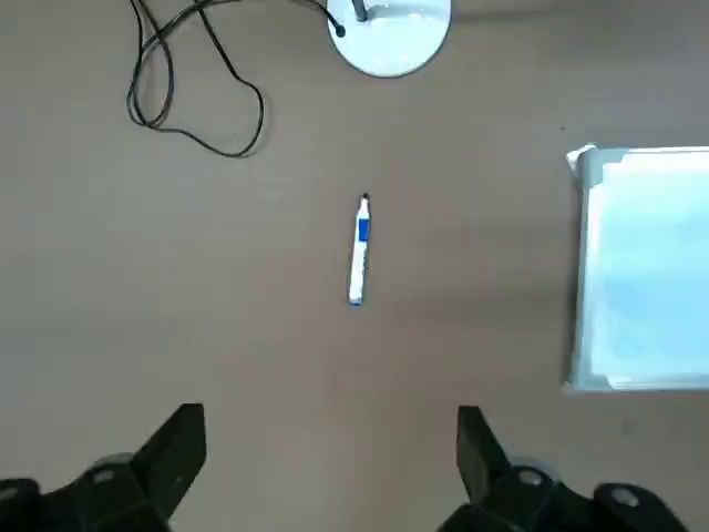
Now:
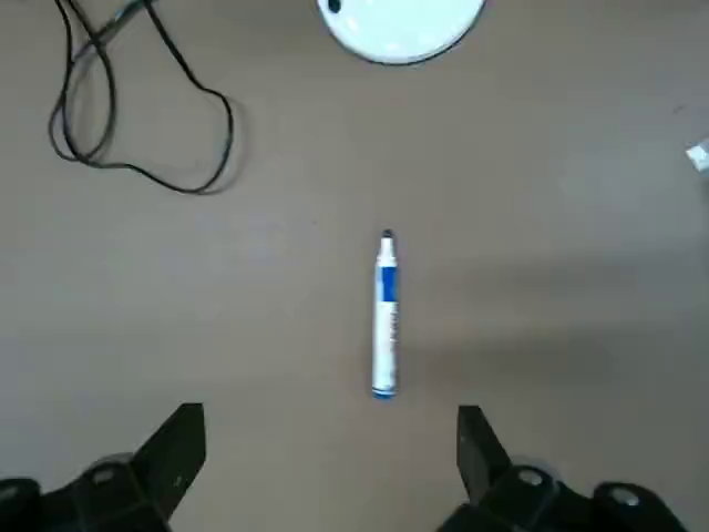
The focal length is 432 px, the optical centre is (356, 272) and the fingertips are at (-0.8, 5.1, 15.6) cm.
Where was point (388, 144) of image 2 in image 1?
[371, 133]
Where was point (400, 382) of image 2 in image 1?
[366, 297]
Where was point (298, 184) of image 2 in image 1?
[307, 156]
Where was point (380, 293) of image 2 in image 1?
[357, 235]
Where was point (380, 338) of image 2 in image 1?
[354, 266]
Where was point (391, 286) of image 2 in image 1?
[365, 232]
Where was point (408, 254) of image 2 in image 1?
[378, 211]
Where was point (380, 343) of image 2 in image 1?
[354, 269]
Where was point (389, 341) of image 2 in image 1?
[360, 268]
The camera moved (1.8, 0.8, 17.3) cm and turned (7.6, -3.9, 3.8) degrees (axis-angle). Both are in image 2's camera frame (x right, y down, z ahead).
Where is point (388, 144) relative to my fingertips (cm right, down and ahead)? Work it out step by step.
Match in image 1: (371, 133)
Lens distortion: small
With the camera's turn undone = (371, 133) rotated by (-7.6, 3.9, -3.8) degrees = (392, 192)
Shift in y = 192 - 144 = 48 px
Pixels from centre = 192 - 272 = -80 px
Depth = (focal length * move down - pixels from centre * move ahead) / shift = (432 * 0.8 - (-80) * 17.3) / 48 = (345.6 - (-1384)) / 48 = 1729.6 / 48 = 36.0 cm
Right of the camera = (x - centre x) * depth / focal length = (388 - 356) * 36.0 / 432 = 2.7 cm
Down from the camera = (y - centre y) * depth / focal length = (144 - 272) * 36.0 / 432 = -10.7 cm
Offset = (right, down, depth) - fingertips = (2.7, -10.7, 36.0) - (-0.8, 5.1, 15.6) = (3.5, -15.8, 20.4) cm
If I closed now, would that point be between the fingertips? no
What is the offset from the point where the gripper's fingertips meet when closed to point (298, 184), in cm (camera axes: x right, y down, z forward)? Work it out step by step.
Match in image 1: (307, 156)
Lens distortion: small
With the camera's turn undone = (307, 156) rotated by (-7.6, 3.9, -3.8) degrees = (332, 219)
Shift in y = 219 - 184 = 35 px
Pixels from centre = 219 - 272 = -53 px
Depth = (focal length * move down - pixels from centre * move ahead) / shift = (432 * 0.8 - (-53) * 17.3) / 35 = (345.6 - (-916.9)) / 35 = 1262.5 / 35 = 36.1 cm
Right of the camera = (x - centre x) * depth / focal length = (298 - 356) * 36.1 / 432 = -4.8 cm
Down from the camera = (y - centre y) * depth / focal length = (184 - 272) * 36.1 / 432 = -7.4 cm
Offset = (right, down, depth) - fingertips = (-4.8, -7.4, 36.1) - (-0.8, 5.1, 15.6) = (-4.0, -12.5, 20.5) cm
If I closed now, would that point be between the fingertips? no
